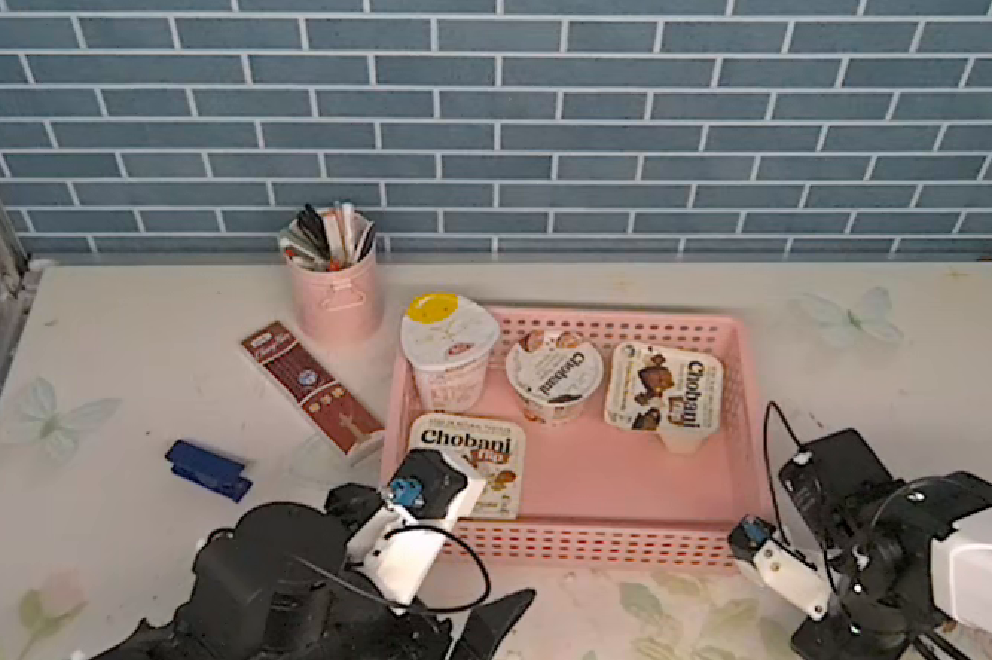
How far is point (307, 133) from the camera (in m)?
1.134
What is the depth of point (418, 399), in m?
1.069
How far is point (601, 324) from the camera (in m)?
1.086
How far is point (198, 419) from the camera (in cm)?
110.0
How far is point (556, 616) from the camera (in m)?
0.966
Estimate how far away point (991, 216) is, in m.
1.241
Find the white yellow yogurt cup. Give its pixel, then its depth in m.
(451, 339), 1.026 m
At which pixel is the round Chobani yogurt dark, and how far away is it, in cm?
(551, 375), 105.9 cm
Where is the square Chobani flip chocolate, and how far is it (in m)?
(650, 384), 1.066 m
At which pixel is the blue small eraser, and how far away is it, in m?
(214, 470), 1.033 m
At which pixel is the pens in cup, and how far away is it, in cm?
(314, 238), 111.5 cm
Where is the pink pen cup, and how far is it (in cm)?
(347, 305), 109.6 cm
